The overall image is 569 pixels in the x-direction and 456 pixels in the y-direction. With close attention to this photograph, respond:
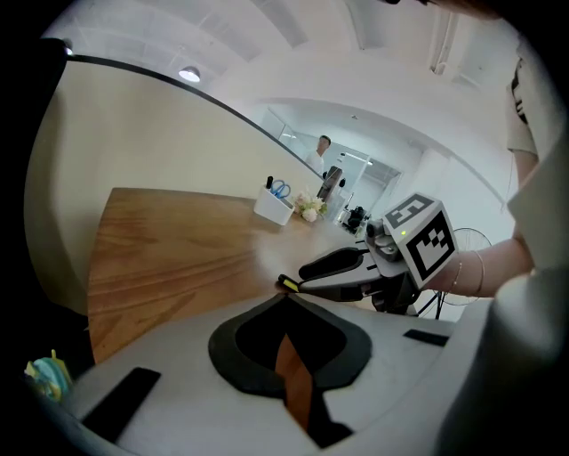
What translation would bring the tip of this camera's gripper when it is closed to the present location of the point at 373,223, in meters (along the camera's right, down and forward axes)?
(0.109, -0.059, 0.049)

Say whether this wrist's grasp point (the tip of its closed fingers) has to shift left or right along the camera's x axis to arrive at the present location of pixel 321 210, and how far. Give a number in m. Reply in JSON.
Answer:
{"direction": "right", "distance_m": 0.170}

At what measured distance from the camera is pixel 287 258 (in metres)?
0.268

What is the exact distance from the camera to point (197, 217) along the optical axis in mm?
247

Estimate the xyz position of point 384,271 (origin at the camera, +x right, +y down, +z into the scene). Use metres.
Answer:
(0.102, 0.044, 0.117)

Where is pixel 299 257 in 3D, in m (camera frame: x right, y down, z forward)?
(0.031, 0.064, 0.292)

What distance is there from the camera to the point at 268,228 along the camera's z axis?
35.4 centimetres

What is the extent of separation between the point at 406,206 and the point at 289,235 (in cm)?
28.1

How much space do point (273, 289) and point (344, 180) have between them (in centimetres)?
337.8

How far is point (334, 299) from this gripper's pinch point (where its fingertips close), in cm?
7.1

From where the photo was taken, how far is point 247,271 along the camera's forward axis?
0.630ft

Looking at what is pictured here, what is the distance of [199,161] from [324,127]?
354.3 centimetres

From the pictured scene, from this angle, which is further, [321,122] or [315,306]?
[321,122]

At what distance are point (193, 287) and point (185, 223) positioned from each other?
13.9cm

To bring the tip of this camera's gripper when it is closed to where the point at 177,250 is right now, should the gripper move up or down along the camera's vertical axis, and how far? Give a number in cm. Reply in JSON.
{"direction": "up", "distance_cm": 2.3}

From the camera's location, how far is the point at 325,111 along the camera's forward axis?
2.551 meters

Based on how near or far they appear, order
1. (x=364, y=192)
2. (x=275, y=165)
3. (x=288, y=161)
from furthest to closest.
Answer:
(x=364, y=192) > (x=288, y=161) > (x=275, y=165)

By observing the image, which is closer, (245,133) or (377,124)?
(245,133)

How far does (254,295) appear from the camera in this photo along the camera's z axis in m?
0.160

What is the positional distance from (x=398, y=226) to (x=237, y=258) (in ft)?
0.721

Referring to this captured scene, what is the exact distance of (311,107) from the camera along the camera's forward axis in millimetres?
2477

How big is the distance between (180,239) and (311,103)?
3616 mm

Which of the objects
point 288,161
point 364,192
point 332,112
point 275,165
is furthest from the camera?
point 364,192

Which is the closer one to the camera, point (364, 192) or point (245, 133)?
point (245, 133)

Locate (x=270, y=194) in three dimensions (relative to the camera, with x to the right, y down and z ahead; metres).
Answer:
(-0.042, -0.099, 0.384)

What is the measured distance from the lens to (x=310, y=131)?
9.711ft

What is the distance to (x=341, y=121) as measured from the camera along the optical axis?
8.198ft
